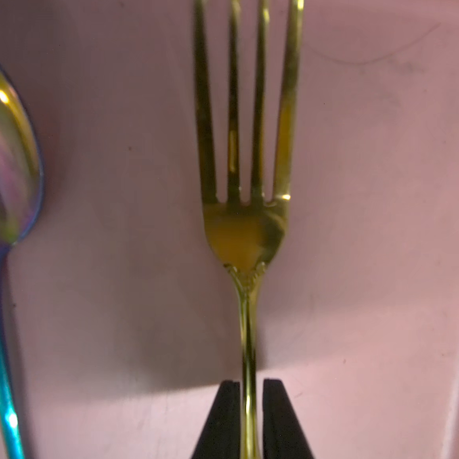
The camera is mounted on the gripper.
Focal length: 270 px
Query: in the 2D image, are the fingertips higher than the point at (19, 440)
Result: yes
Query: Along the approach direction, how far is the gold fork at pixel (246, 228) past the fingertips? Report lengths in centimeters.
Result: around 2.1 centimeters
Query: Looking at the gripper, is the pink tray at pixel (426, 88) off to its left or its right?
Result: right
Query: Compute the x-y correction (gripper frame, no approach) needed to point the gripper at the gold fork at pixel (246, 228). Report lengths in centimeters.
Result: left 0.2 centimeters, up 5.0 centimeters
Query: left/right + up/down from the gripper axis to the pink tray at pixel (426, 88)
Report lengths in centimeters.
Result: right 6.4 centimeters, up 9.1 centimeters
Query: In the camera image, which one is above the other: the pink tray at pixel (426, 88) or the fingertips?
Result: the pink tray at pixel (426, 88)
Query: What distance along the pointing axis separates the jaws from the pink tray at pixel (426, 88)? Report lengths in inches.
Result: around 1.9 inches
